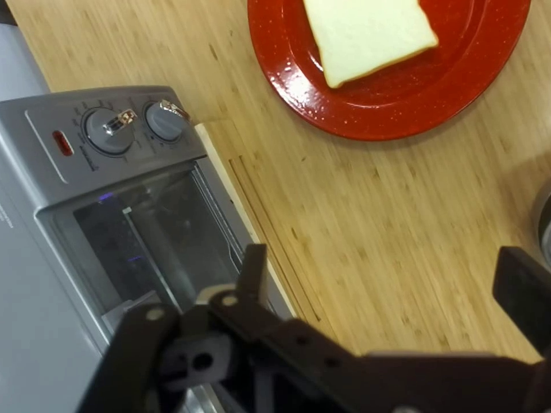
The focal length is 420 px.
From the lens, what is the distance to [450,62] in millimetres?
396

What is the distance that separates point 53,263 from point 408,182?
0.337 m

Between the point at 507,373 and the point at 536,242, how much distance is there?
1.267 ft

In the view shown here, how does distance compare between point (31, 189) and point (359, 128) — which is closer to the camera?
point (31, 189)

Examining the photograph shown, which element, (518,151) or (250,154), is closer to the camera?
(518,151)

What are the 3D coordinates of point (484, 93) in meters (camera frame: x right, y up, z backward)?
(0.202, 0.110, -0.395)

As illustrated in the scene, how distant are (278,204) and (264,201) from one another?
0.018 m

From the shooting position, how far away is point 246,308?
11.2 cm

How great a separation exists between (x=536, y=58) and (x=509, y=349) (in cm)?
30.3

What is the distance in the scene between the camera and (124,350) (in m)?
0.096

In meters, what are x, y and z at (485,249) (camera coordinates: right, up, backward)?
(0.223, -0.046, -0.432)

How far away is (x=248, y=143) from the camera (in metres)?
0.507

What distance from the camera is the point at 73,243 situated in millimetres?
310

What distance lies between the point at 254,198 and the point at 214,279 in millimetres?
111

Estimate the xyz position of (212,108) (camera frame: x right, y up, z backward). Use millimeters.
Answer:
(-74, 118, -510)

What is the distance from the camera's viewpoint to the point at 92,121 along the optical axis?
1.118 feet

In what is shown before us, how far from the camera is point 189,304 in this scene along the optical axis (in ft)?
1.703

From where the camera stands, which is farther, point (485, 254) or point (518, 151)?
point (485, 254)

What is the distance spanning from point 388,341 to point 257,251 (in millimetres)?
410

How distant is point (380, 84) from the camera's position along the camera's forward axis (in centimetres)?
42.9

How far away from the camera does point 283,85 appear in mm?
450

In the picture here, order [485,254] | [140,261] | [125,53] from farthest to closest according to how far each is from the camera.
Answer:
[125,53], [140,261], [485,254]

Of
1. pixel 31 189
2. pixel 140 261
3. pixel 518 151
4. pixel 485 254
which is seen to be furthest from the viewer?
pixel 140 261
